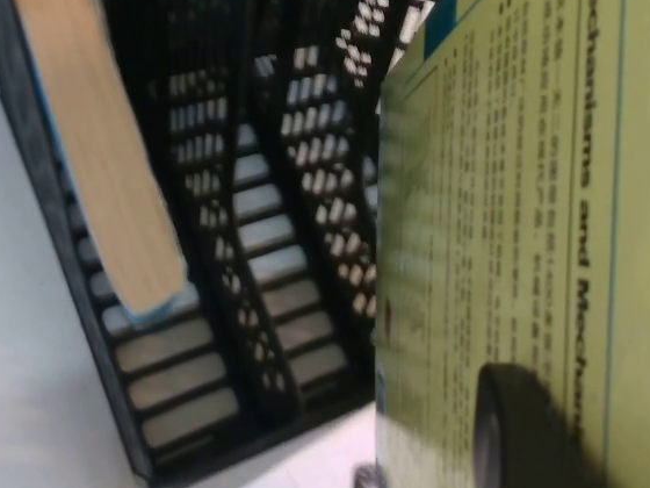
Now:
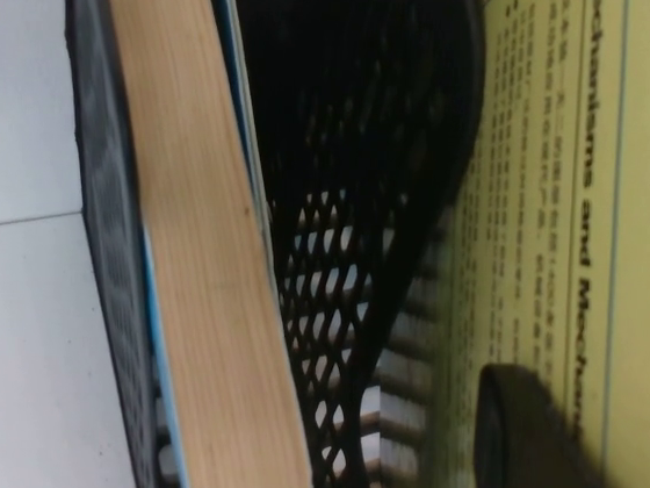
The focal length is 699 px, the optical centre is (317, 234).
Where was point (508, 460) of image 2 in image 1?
on the gripper
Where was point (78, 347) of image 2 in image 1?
[2, 217]
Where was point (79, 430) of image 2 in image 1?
[13, 280]
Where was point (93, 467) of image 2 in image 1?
[28, 307]
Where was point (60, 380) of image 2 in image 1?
out of view
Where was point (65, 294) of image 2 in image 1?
out of view
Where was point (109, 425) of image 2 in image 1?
[38, 275]
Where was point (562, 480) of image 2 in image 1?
on the gripper
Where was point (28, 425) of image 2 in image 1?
out of view
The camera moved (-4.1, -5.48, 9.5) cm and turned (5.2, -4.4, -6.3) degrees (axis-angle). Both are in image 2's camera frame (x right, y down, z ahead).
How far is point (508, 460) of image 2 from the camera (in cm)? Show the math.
Same point in image 1: it moves with the camera, so can't triangulate
Estimated depth ≈ 8.2 cm
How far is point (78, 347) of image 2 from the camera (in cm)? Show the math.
Same point in image 1: (2, 217)
Lens distortion: small
Corrected for the turn = (2, 217) rotated by (-5.2, 4.4, 6.3) degrees = (65, 249)
Shift in y = 249 - 347 = -98 px
Pixels from centre = 249 - 234 = 15 px
Depth = (focal length · move down - pixels from centre · move ahead) / shift = (699 · (-5.48) - 15 · 9.5) / (-98) = (-3830.52 - 142.5) / (-98) = -3973.02 / (-98) = 40.5 cm
